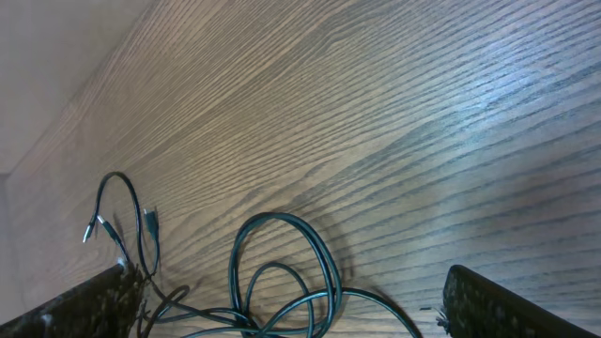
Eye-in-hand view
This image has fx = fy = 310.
Q: camera to point 347,294 distance pls
Give it in mm.
A: 233 mm
Q: camera to point 244,215 distance pls
Give it in mm.
A: 294 mm
Q: Along the camera's viewing axis, how much farther is point 79,131 than point 184,317, in mm?
A: 140 mm
Q: What's the distance from my viewpoint to point 375,222, in mm?
A: 220 mm
Q: Which would the camera see as farther away: point 453,303 or point 67,206?
A: point 67,206
Q: How far off is point 453,303 from point 79,131, in mm?
A: 591 mm
